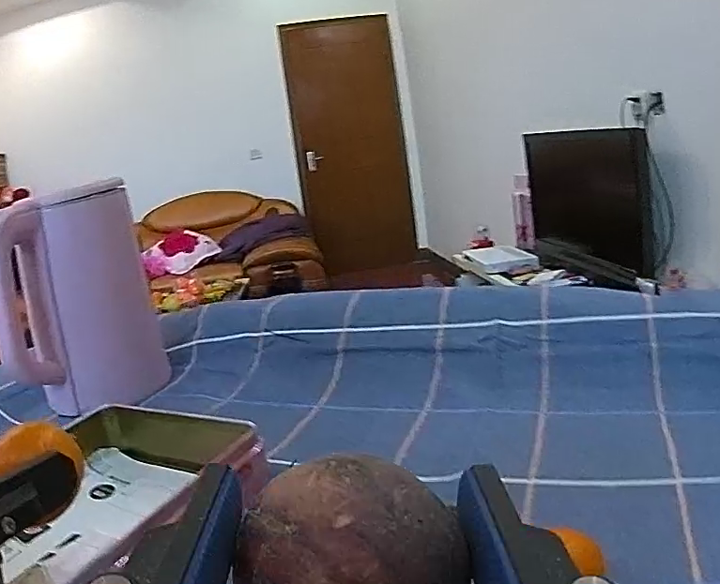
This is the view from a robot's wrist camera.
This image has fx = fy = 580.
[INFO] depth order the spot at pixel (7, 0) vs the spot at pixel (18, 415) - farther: spot at pixel (7, 0)
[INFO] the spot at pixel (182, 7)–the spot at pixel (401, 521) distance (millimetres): 4779
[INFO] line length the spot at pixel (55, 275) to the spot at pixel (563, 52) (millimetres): 2106
